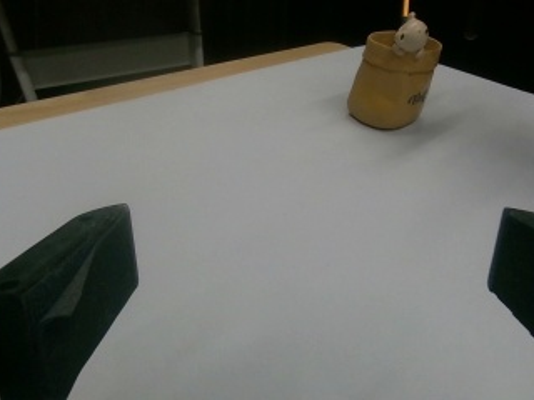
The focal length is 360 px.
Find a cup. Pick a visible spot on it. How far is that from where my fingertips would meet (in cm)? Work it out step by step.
Where the fingertips would meet: at (309, 221), depth ≈ 11.2 cm
Cup: at (392, 79), depth ≈ 33.6 cm
Ahead = object depth - fingertip depth = 33.6 - 11.2 = 22.4 cm
Right of the fingertips ≈ 10.0 cm
Down from the fingertips ≈ -12.0 cm
Distance = sqrt(ahead^2 + right^2 + down^2) = sqrt(22.4^2 + 10.0^2 + (-12.0)^2) = 27.3 cm
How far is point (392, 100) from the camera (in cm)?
34.7
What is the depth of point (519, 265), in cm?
8.1
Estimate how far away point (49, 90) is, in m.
1.535
